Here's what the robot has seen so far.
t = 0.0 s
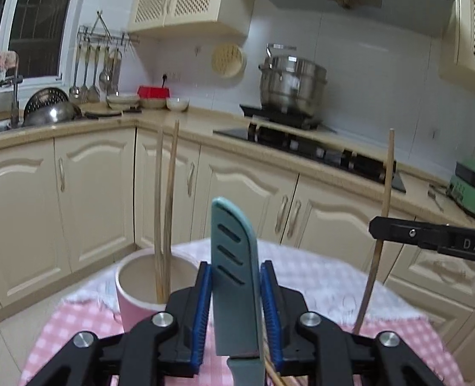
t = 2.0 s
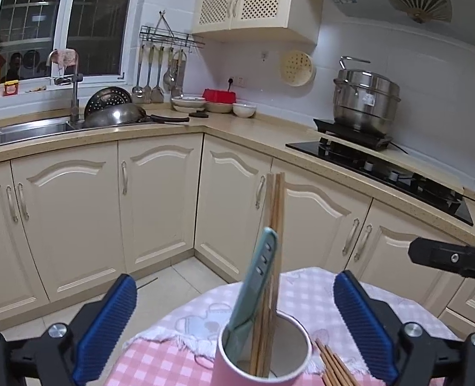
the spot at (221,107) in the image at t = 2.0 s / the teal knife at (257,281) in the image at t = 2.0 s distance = 1.590 meters
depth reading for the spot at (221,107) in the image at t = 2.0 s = 1.657 meters
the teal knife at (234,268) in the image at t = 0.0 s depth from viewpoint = 0.111 meters
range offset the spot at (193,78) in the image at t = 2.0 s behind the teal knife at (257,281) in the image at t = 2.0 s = 1.501 meters
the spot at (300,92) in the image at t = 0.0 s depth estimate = 0.983 meters
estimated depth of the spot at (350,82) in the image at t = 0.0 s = 1.171 meters
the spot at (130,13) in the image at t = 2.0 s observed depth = 1.229 meters
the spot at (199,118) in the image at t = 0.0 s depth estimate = 1.422 meters
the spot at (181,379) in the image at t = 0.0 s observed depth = 0.215 meters
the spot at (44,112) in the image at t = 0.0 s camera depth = 0.895 meters
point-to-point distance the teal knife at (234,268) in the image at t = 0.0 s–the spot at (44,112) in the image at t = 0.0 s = 1.227 meters
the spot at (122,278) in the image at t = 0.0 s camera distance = 0.209 meters
